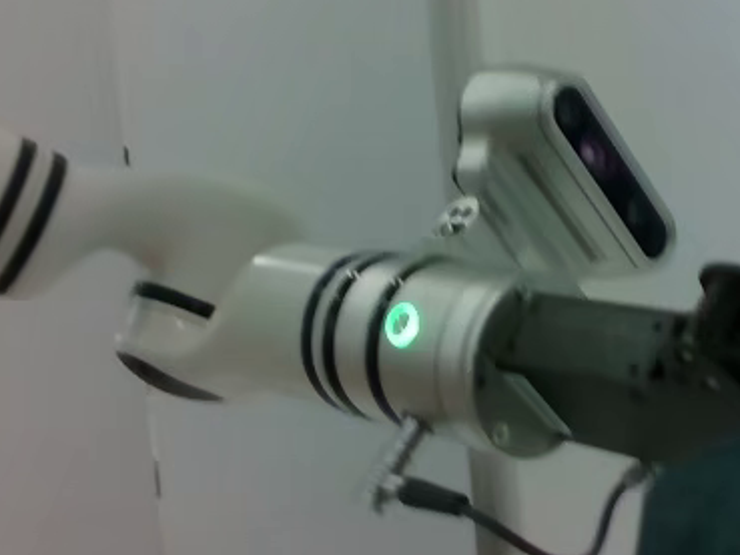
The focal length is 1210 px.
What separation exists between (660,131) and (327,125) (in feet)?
1.771

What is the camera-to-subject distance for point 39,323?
4.497ft

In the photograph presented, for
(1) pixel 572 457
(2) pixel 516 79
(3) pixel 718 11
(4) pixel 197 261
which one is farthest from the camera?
(1) pixel 572 457

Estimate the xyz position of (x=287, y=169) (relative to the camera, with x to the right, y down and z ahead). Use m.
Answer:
(-0.096, -0.127, 1.433)

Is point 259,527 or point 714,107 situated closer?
point 714,107

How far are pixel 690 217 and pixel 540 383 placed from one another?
0.634m

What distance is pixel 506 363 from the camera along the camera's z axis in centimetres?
35.0

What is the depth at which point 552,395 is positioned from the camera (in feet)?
1.134

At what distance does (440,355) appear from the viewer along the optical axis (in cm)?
36.2

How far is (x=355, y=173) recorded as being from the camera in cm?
142.9

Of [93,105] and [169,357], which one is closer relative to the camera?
[169,357]

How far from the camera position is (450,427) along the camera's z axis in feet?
1.213

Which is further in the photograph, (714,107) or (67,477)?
(67,477)

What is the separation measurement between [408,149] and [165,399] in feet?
1.309

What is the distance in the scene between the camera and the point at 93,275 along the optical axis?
1.380 meters

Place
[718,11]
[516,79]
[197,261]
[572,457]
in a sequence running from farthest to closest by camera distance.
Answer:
1. [572,457]
2. [718,11]
3. [197,261]
4. [516,79]

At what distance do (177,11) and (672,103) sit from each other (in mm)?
690

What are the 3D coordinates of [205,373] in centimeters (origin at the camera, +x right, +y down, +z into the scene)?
(-6.2, 3.7, 47.0)

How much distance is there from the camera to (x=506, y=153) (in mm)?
415

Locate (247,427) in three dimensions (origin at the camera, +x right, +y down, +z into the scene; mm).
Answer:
(-139, 173, 1413)

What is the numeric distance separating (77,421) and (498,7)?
2.122ft

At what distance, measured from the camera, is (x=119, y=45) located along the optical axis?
1.439m

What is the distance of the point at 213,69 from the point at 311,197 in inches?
7.34
